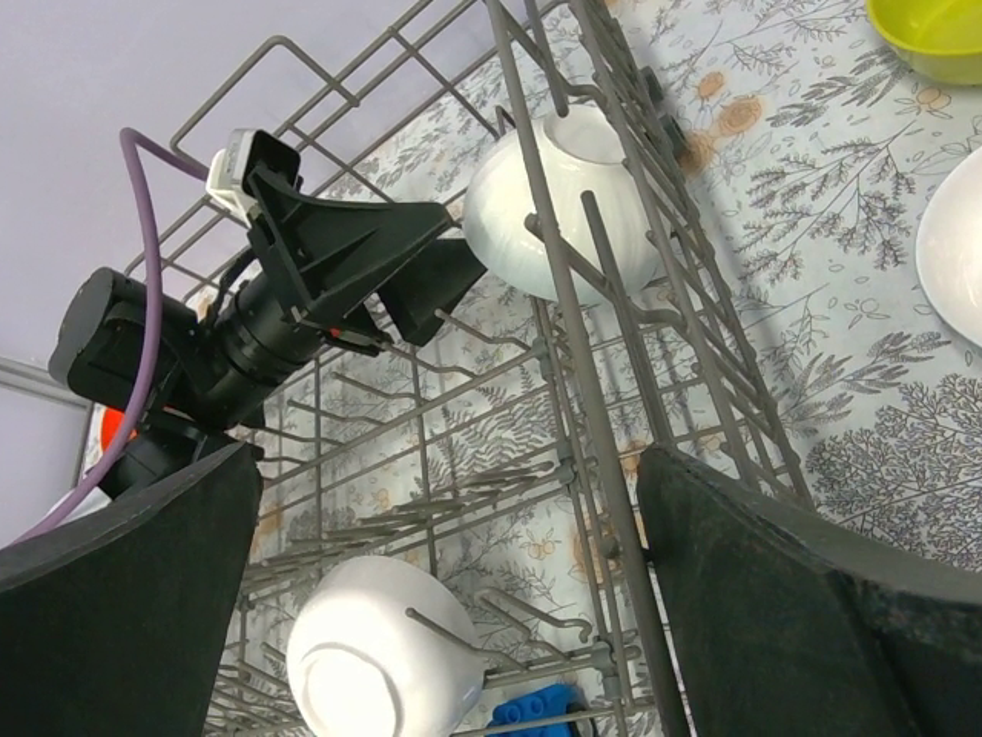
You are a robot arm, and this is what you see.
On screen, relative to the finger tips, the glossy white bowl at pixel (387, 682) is lower.
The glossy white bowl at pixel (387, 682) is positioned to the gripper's left.
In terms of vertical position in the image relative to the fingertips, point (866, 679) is further down.
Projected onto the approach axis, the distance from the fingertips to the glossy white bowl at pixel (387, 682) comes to 1.0 cm.
